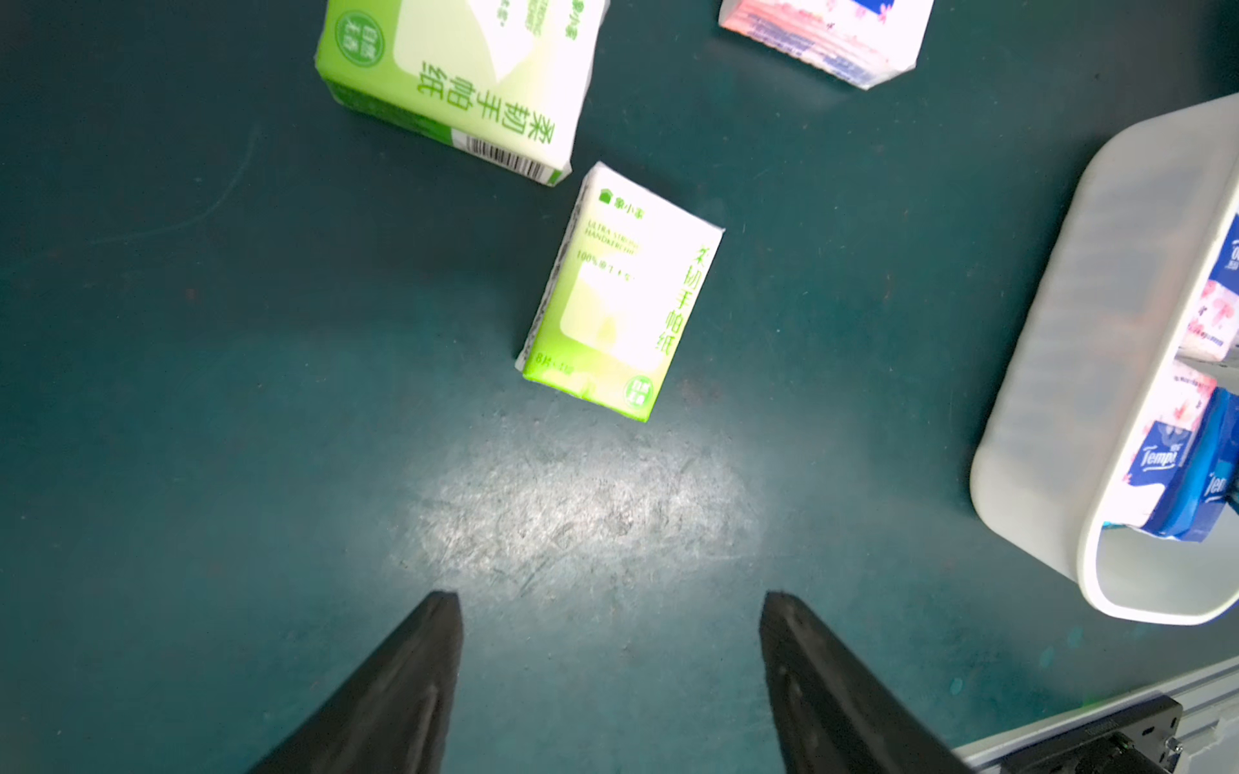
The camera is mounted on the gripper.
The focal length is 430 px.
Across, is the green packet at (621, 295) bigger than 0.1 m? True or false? False.
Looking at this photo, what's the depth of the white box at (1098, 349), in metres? About 0.198 m.
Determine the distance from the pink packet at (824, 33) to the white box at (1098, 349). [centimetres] The distance is about 18.4 cm.
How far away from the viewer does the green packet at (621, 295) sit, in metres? Looks like 0.150 m.
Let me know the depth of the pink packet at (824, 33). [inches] Depth: 6.1 in.
